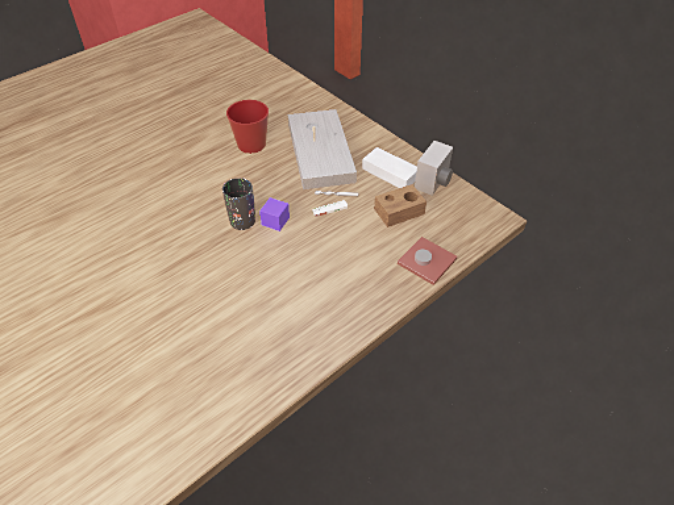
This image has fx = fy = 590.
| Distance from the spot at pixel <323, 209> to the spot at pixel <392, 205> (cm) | 13.4 |
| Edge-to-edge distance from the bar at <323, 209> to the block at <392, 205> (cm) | 5.0 |
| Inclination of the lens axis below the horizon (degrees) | 49 |
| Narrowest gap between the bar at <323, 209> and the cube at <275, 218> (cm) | 4.6 |
